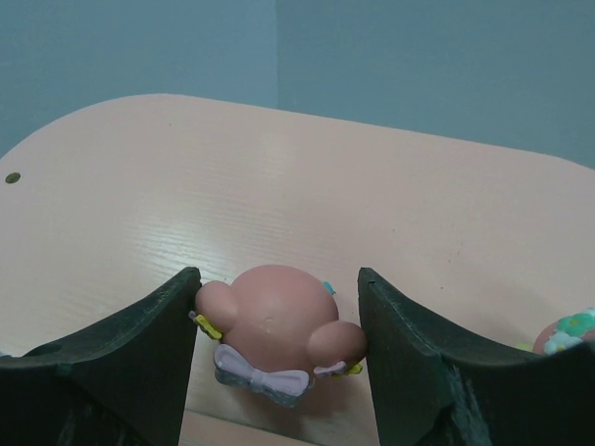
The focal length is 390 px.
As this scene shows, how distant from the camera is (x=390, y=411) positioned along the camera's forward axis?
3.93 inches

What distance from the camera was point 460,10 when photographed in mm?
401

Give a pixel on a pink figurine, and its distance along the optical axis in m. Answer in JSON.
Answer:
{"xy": [273, 318], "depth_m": 0.117}

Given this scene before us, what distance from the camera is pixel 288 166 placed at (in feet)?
0.736

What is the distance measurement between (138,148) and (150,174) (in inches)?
0.94

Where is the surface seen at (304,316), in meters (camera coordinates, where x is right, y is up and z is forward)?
(0.002, -0.029, 0.119)

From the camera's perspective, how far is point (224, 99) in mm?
638

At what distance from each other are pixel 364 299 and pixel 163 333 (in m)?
0.069

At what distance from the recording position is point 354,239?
0.196 metres

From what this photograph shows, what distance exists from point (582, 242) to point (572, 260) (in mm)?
14

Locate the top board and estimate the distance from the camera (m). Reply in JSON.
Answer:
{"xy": [273, 166], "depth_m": 0.224}

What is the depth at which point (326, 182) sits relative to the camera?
218 mm

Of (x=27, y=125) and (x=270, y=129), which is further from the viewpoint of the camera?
(x=27, y=125)

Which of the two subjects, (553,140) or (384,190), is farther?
(553,140)

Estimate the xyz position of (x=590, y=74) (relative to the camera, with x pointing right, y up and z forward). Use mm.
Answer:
(265, 135, 347)

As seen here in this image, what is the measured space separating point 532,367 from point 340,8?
0.562m

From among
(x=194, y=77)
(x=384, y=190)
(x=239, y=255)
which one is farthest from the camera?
(x=194, y=77)

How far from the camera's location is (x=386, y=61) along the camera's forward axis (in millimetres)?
506

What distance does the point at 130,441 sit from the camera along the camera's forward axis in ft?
0.274
